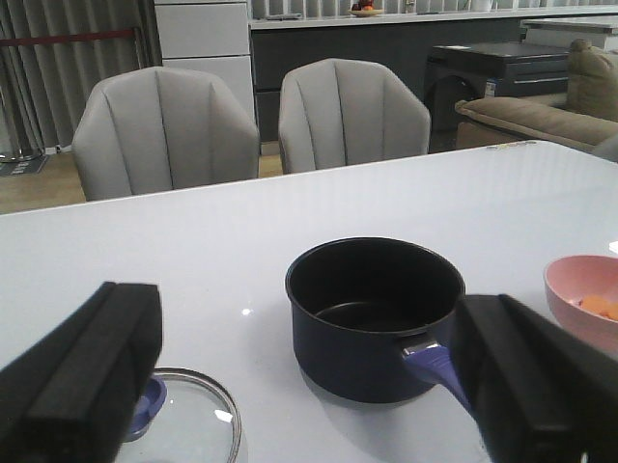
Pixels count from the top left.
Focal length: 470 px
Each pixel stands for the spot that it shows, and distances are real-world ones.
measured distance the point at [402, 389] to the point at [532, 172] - 69.6 cm
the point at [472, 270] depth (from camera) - 62.3 cm
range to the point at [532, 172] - 95.3 cm
